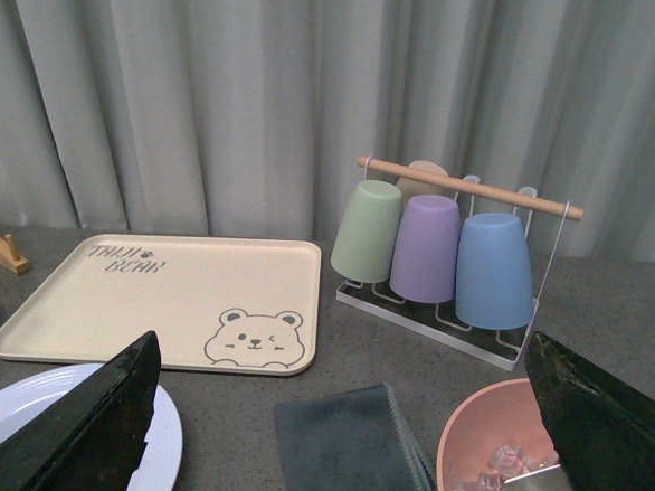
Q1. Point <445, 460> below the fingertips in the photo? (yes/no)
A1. Yes.

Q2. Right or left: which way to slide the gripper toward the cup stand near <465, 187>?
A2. right

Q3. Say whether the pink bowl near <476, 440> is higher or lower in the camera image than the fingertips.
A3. Lower.

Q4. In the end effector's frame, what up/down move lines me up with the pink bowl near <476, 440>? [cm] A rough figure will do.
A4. down by 24

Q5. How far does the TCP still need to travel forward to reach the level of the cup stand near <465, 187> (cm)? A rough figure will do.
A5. 38

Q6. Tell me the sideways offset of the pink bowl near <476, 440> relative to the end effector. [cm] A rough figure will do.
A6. right by 13

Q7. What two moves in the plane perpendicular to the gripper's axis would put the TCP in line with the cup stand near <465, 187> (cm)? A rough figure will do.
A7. right by 18, then down by 12

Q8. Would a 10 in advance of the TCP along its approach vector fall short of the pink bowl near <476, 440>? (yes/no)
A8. No.

